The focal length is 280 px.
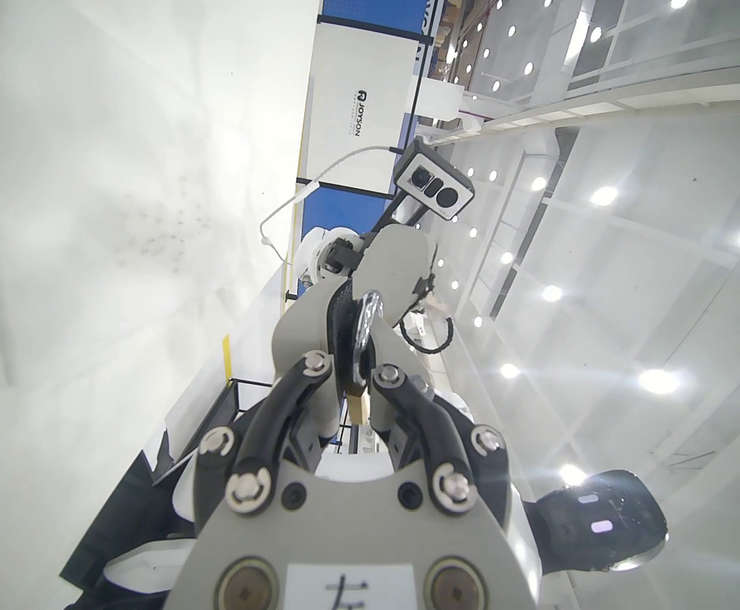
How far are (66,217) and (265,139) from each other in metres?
0.340

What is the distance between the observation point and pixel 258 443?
0.069m

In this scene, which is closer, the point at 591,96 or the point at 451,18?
the point at 591,96

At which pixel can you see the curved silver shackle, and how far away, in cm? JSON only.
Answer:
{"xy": [367, 316], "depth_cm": 11.7}

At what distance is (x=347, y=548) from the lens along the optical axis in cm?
5.2

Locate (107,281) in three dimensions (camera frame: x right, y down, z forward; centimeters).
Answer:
(-18.0, -1.7, 18.9)

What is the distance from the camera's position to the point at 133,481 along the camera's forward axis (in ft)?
2.115

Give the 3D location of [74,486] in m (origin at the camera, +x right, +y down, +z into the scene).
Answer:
(-0.218, 0.139, 0.190)

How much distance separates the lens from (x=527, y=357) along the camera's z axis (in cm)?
459.4

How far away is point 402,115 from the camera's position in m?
2.563

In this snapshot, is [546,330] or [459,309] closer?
[546,330]

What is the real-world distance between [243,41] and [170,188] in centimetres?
20.0

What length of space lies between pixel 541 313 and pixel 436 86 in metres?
4.019

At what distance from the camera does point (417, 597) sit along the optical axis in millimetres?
45

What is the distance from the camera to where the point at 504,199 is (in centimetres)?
511.2

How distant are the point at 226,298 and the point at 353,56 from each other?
9.638 ft

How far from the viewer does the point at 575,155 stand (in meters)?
3.850

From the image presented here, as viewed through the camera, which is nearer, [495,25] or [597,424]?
[597,424]
